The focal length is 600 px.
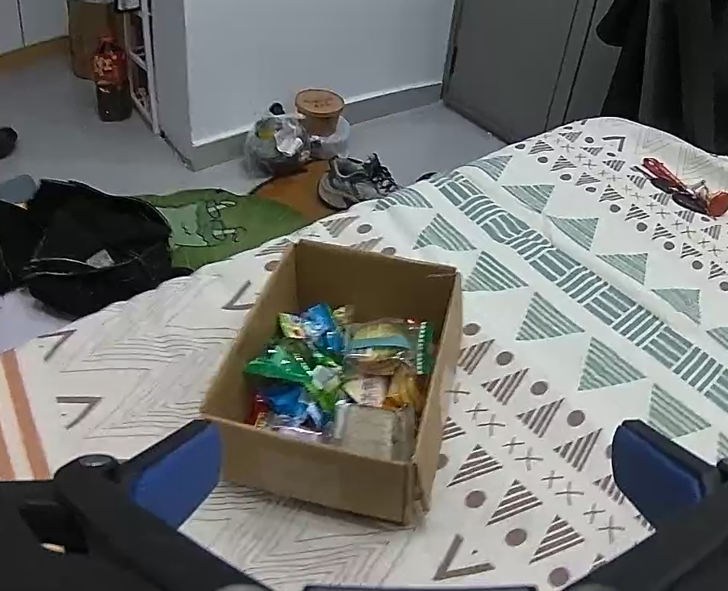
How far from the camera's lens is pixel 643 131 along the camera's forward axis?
0.917m

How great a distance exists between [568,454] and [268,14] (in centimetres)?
138.6

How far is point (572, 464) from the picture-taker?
18.52 inches

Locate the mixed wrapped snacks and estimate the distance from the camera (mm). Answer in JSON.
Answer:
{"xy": [345, 374], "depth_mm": 503}

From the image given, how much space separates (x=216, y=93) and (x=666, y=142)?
3.741 ft

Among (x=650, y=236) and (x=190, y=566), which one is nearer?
(x=190, y=566)

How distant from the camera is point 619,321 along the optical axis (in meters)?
0.609

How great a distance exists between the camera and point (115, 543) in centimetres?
7.1

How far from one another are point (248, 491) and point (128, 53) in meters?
1.642

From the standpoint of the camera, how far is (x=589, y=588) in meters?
0.061

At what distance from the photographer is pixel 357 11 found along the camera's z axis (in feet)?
5.301

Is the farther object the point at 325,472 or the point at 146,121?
the point at 146,121

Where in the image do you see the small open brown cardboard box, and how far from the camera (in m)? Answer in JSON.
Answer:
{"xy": [336, 475], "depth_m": 0.397}

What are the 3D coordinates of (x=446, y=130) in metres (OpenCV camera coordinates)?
(0.267, -0.543, 1.907)

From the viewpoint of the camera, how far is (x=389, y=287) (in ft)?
1.777

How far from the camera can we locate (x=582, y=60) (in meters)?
1.524

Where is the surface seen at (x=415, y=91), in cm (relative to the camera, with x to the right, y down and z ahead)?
(16.6, -68.8, 194.1)

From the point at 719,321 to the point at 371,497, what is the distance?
0.466 m

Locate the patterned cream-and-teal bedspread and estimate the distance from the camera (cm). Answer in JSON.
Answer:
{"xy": [627, 310], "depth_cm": 62.0}

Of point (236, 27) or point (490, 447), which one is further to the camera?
point (236, 27)
